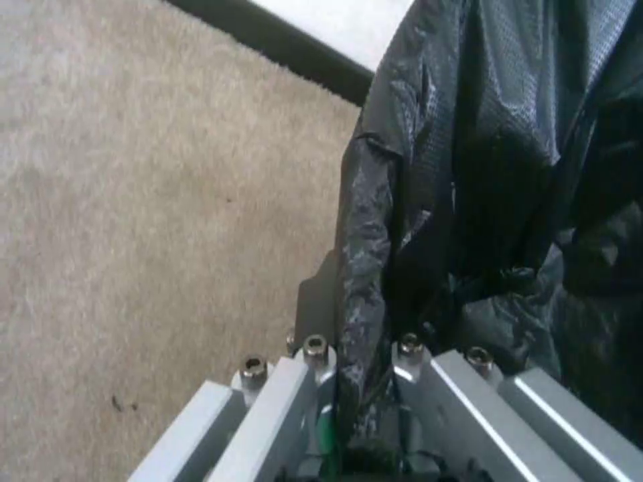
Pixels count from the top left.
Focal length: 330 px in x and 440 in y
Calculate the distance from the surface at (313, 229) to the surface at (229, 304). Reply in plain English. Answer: approx 13.6 centimeters
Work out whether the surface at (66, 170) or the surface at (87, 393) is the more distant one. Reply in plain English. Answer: I'd go with the surface at (66, 170).
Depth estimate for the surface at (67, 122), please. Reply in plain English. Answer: It's about 37.9 centimeters away.
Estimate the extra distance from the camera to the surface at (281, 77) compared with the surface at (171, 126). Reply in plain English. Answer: Roughly 8.5 centimeters farther from the camera.
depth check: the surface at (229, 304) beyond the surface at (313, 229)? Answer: no
